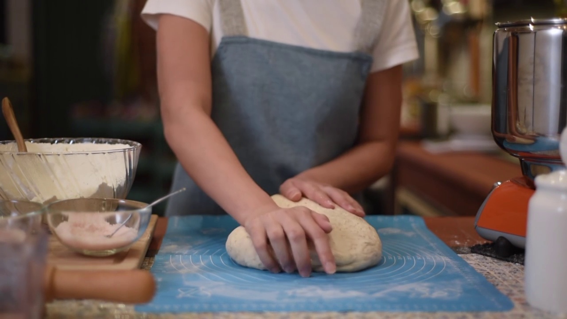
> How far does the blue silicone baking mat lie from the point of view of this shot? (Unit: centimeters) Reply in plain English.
The blue silicone baking mat sits about 118 centimetres away.
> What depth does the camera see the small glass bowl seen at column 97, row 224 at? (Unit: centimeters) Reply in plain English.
I'd estimate 121 centimetres.
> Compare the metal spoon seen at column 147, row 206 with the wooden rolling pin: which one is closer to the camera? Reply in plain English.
It looks like the wooden rolling pin is nearer.
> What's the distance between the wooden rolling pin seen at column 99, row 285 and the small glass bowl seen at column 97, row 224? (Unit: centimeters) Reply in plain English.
Just about 17 centimetres.
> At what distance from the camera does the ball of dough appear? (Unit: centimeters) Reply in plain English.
Estimated at 131 centimetres.
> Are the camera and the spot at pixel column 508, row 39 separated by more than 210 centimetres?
No.
